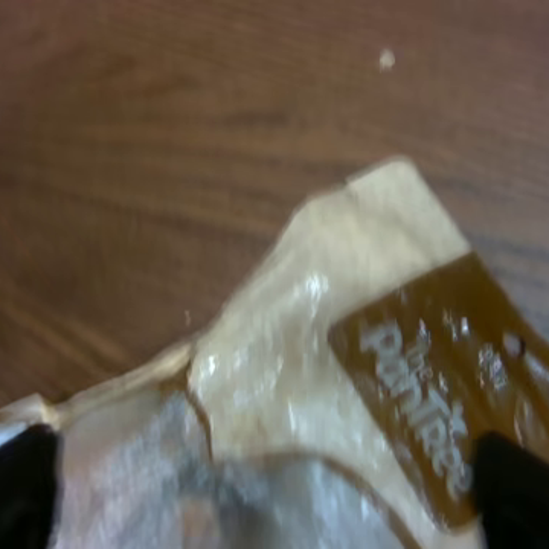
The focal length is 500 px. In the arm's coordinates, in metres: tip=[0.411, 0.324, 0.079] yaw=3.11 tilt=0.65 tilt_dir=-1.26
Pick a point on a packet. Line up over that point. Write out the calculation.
Packet: at (284, 436)
Where the gripper would land: (324, 420)
Error right in the picture: about -0.012 m
Error up in the picture: about -0.005 m
Picture right, in the arm's axes = (cos(yaw), sin(yaw)) = (cos(3.11), sin(3.11)) = (-1.000, 0.032)
Picture up, in the arm's axes = (-sin(yaw), cos(yaw)) = (-0.032, -1.000)
Move = error right * picture right + error up * picture up = -0.012 * (-1.000, 0.032) + (-0.005) * (-0.032, -1.000) = (0.012, 0.005) m
Target = tip + move = (0.411, 0.324) + (0.012, 0.005) = (0.423, 0.329) m
Distance to move = sqrt(0.012^2 + 0.005^2) = 0.013 m
Lined up already (within 0.02 m)? 0.013 < 0.02, so yes
